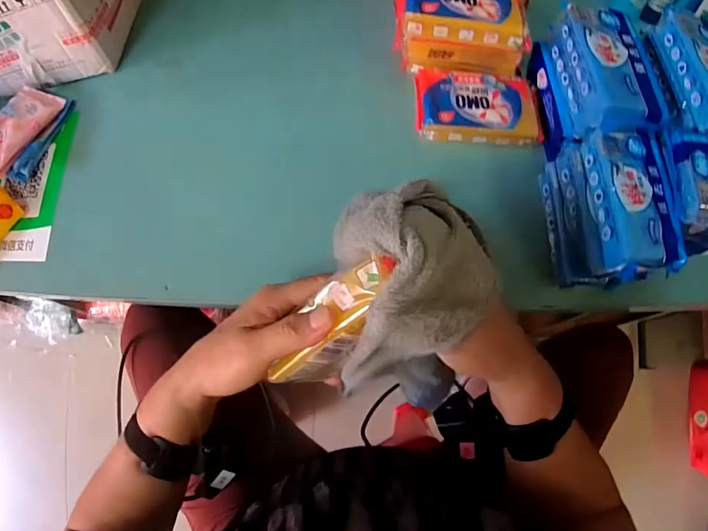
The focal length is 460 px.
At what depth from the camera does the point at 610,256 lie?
1.021 ft

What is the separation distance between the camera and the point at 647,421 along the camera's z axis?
2.889 ft

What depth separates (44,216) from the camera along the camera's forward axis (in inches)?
15.75

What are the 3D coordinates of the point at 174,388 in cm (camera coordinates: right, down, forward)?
(-12.2, 8.5, 29.1)

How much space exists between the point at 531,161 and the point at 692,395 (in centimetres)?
102.6

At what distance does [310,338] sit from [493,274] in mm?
115

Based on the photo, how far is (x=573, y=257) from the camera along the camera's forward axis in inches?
13.95

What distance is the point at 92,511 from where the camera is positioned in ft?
0.94

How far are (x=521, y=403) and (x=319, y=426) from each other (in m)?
0.72

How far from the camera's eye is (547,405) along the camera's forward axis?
0.932 ft

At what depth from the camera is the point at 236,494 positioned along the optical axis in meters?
0.45

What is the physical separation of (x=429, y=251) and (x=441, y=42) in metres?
0.24

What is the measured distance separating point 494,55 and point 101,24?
40.3 centimetres

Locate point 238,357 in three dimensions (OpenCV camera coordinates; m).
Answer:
(-0.070, 0.057, 0.271)

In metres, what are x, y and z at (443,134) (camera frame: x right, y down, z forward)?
(0.083, -0.119, 0.406)

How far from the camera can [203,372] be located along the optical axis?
0.28 meters

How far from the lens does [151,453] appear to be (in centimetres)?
29.5
